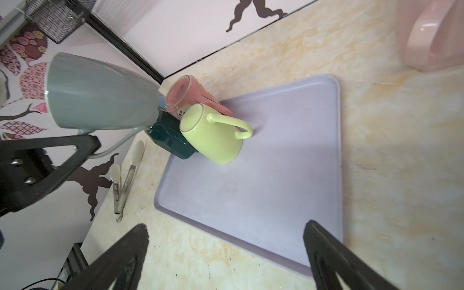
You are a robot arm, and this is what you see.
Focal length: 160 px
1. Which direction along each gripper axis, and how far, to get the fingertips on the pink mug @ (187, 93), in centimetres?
Move the gripper 7.6 centimetres to the left, 2.4 centimetres up and 24.9 centimetres forward.
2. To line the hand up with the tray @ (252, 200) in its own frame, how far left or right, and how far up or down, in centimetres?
In the gripper's frame, pointing the fingers straight at the tray @ (252, 200) calls for a shift of 4.0 centimetres to the right and 11.1 centimetres down.
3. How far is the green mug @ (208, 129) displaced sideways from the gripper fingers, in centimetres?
Something like 3.1 centimetres to the left.
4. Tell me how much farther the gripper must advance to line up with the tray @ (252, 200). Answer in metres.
The tray @ (252, 200): 0.131 metres.
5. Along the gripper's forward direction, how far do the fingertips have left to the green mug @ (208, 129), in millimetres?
Something like 185 millimetres.
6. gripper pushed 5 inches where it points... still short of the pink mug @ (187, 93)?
yes
